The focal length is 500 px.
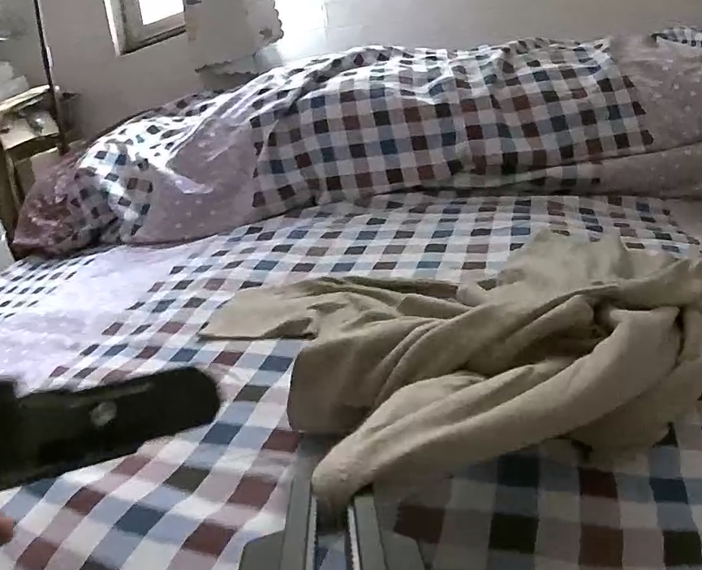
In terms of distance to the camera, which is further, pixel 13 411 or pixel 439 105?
pixel 439 105

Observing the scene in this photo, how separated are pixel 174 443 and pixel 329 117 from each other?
0.609 meters

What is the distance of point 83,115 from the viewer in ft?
4.898

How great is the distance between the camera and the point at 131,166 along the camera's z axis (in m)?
0.899

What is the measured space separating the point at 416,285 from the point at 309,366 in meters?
0.230

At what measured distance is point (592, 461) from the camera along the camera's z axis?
0.866 ft

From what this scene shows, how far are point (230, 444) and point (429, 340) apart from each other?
0.527ft

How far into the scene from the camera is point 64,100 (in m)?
1.463

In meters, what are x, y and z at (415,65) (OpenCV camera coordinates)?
(0.119, -0.410, 0.858)

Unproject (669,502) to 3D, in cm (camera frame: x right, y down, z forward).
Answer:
(18.7, 11.6, 22.5)

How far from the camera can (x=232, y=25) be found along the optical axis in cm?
116.8

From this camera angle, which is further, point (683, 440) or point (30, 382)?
point (30, 382)

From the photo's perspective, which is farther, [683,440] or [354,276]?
[354,276]

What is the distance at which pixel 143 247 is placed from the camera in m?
0.814

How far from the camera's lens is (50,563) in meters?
0.208

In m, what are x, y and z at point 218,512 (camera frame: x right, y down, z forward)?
(-0.074, 0.125, 0.251)

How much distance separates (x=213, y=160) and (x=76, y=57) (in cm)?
108.5

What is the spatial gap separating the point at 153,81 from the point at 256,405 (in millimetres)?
1388

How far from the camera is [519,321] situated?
232mm

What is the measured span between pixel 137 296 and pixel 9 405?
0.561 metres

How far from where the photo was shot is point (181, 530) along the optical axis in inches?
9.14

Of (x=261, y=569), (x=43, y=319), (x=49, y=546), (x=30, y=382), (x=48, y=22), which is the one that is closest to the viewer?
(x=261, y=569)

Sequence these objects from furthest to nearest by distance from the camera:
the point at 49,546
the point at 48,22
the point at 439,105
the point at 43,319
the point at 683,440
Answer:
1. the point at 48,22
2. the point at 439,105
3. the point at 43,319
4. the point at 683,440
5. the point at 49,546
